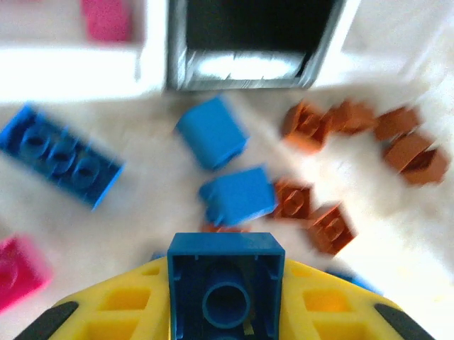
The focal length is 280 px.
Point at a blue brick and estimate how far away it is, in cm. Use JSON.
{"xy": [41, 144], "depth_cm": 15.9}
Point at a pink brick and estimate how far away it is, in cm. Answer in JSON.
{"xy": [25, 272], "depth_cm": 14.4}
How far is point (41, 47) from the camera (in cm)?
14.3
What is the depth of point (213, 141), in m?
0.184
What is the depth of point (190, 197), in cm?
20.5
